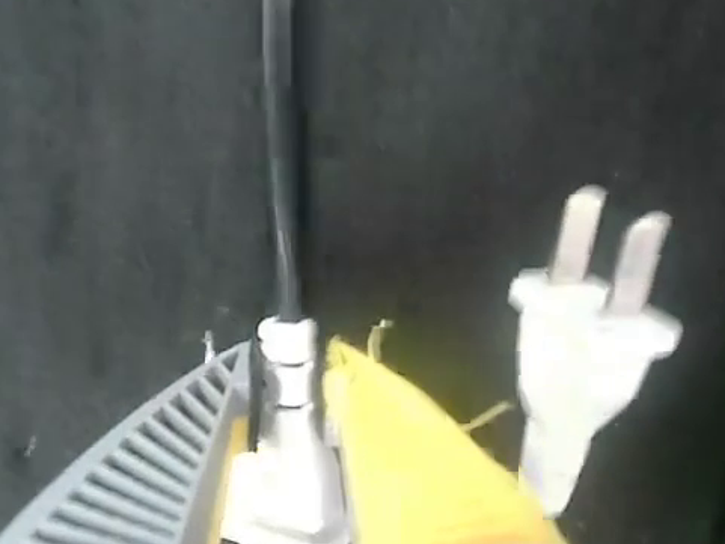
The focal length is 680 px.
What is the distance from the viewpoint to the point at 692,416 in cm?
12.2

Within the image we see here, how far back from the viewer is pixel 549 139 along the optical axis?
0.373 ft

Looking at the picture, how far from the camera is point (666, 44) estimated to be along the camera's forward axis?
110 millimetres

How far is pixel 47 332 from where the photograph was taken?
12.9 cm

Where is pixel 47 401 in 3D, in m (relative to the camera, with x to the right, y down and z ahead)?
(-0.062, 0.025, 0.132)

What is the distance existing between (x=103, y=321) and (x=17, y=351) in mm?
19

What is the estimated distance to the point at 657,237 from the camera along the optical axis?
11.6 cm

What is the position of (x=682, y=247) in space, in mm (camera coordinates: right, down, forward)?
(53, -4, 116)

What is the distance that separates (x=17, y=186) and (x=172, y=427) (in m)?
0.055

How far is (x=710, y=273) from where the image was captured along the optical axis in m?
0.117

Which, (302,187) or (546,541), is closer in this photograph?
(546,541)

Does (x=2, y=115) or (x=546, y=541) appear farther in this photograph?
(x=2, y=115)

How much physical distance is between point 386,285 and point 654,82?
0.178 ft

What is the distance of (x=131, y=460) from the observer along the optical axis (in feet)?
0.314

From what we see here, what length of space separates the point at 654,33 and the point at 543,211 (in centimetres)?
3.2

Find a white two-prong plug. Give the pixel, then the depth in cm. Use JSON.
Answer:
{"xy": [291, 461], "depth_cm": 12.2}

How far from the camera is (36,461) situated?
0.444ft
